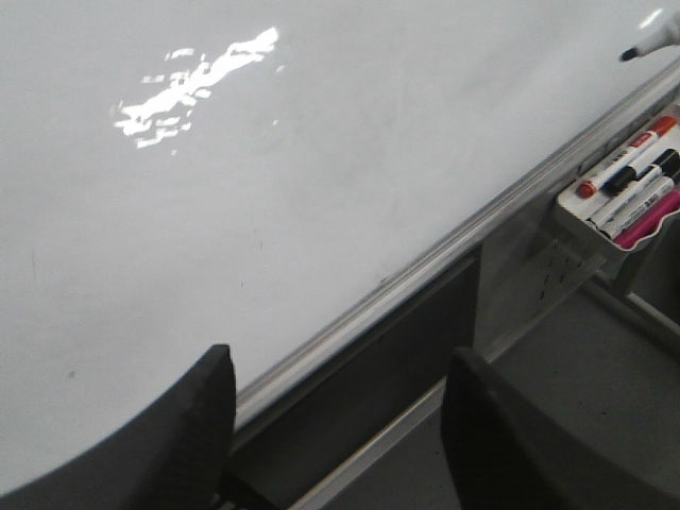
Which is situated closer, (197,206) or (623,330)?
(197,206)

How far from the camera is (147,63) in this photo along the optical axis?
255 mm

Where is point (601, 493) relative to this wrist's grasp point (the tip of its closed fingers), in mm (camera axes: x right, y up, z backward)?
(33, 1, 51)

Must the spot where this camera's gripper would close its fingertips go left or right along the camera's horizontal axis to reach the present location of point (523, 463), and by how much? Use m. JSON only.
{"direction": "right", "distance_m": 0.026}

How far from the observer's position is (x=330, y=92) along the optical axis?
0.30m

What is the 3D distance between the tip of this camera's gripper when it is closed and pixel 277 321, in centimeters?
20.0

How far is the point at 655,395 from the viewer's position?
42.01 inches

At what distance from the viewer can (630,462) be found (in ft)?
3.29

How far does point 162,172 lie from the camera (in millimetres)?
268

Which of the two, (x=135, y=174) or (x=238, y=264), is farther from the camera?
(x=238, y=264)

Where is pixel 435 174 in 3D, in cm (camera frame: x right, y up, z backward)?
(6.1, 3.8, -34.0)

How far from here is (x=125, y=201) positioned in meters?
0.26

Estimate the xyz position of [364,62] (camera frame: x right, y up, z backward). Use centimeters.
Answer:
(1.4, 9.9, -30.3)

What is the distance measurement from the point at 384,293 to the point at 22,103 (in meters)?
0.22

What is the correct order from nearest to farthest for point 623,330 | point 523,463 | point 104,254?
1. point 523,463
2. point 104,254
3. point 623,330

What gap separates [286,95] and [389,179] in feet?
0.27

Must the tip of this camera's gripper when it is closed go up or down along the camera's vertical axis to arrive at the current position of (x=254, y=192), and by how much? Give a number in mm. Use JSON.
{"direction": "up", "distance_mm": 56}

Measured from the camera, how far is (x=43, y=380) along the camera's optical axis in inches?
10.30

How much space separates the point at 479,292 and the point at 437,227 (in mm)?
210

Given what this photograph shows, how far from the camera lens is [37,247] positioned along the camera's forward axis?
9.83 inches

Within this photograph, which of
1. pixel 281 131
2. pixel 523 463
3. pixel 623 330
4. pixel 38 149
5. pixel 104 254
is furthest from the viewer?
pixel 623 330

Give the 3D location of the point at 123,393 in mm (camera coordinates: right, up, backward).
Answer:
(-115, -85, -281)

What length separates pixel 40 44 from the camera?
236 mm

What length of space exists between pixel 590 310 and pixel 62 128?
1.20 metres

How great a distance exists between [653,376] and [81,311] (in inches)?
45.73

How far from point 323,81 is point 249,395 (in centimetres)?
18.8

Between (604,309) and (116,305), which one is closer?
(116,305)
